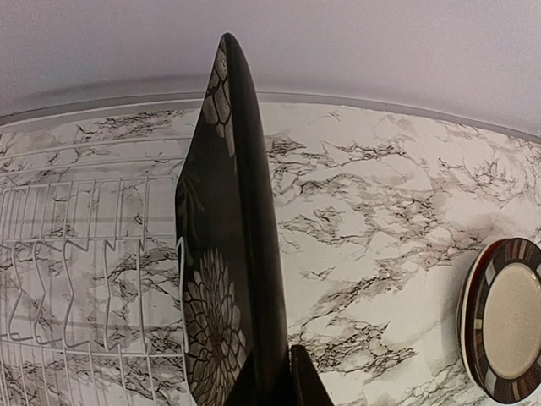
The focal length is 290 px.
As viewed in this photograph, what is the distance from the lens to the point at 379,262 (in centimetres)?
30.0

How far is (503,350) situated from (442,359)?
0.091m

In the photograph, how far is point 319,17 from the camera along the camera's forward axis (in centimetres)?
24.9

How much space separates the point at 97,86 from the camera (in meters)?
0.299

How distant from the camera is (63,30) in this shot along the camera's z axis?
0.677ft

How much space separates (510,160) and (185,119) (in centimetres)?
54.9

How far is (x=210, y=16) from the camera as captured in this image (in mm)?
239

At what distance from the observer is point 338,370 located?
258 millimetres

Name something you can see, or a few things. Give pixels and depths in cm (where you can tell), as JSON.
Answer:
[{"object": "white floral medallion", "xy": [216, 315]}, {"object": "dish rack", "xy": [76, 271], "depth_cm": 24.6}]

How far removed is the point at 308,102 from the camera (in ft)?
1.155

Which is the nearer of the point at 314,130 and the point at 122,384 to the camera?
the point at 122,384

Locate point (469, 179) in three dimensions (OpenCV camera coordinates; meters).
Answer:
(0.292, -0.043, 0.362)

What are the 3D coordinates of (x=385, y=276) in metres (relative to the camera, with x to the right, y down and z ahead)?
(0.123, 0.075, 0.297)

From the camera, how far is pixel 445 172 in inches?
14.04

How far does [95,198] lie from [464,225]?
46.6 centimetres

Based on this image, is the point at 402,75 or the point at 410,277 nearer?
the point at 410,277

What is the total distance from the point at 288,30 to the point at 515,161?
18.42 inches

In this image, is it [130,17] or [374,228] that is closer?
[130,17]
